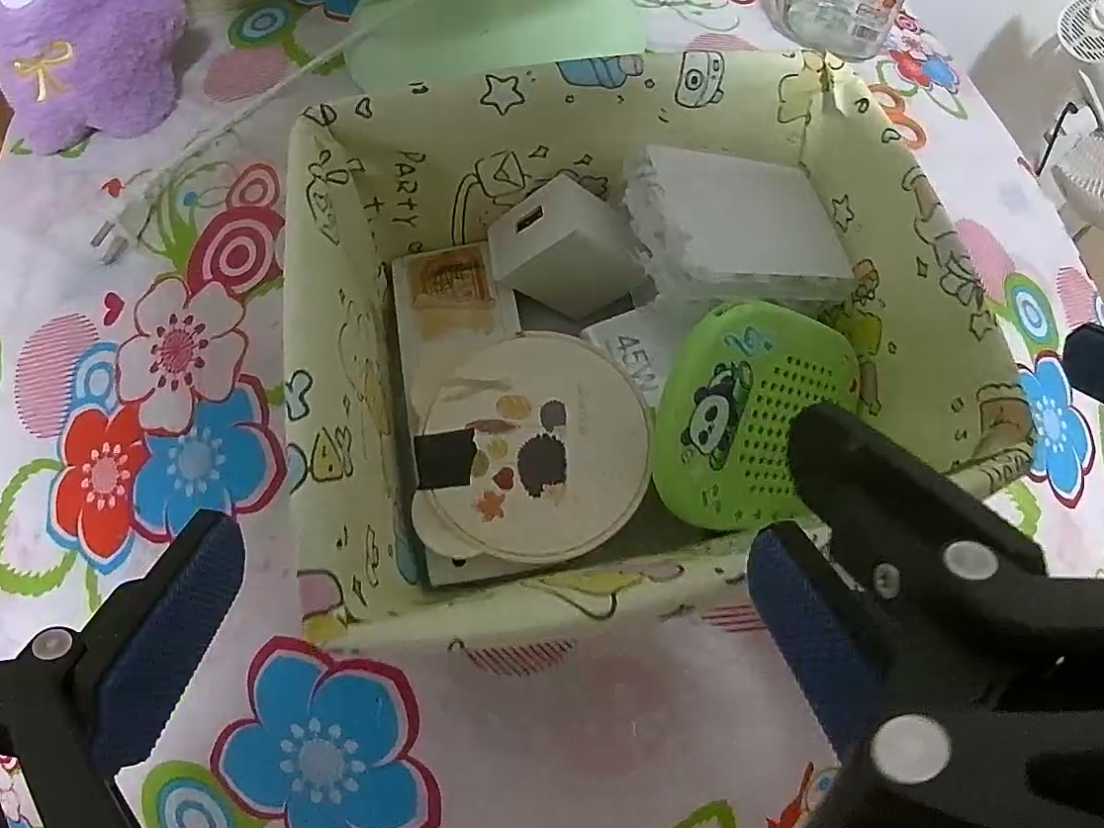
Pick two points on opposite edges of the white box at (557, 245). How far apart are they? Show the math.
Physical span ≈ 4.7 cm
Endpoints: (524, 201), (602, 306)
Span in pixels = √((602 - 524)² + (306 - 201)²) = 131 px
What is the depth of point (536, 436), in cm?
18.5
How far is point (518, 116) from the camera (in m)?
0.181
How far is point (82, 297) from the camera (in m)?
0.259
